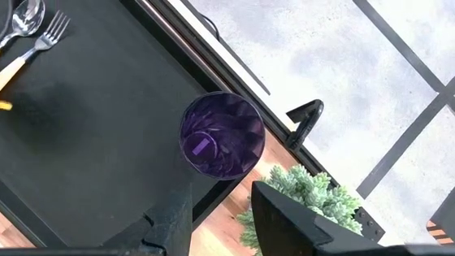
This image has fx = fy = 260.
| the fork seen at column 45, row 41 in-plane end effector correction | Left 0.253 meters, up 0.067 meters |
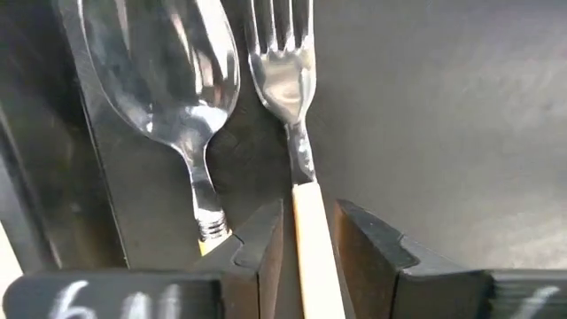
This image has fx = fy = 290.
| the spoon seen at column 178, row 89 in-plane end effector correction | Left 0.046 meters, up 0.046 meters |
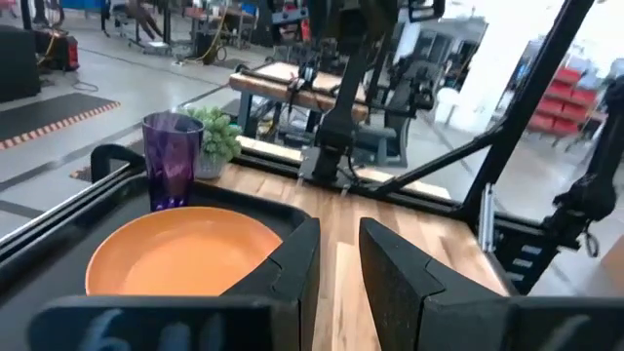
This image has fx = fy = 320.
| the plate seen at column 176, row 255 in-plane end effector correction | Left 0.210 meters, down 0.205 meters |
